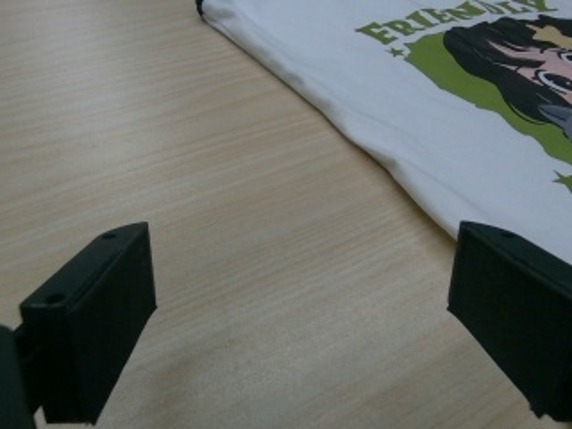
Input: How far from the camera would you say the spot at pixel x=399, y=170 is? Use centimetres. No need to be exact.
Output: 17 centimetres.
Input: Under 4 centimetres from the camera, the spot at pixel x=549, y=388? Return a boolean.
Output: False
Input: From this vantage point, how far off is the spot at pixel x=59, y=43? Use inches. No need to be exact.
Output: 9 inches.
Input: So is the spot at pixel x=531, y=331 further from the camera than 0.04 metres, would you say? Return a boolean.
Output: True
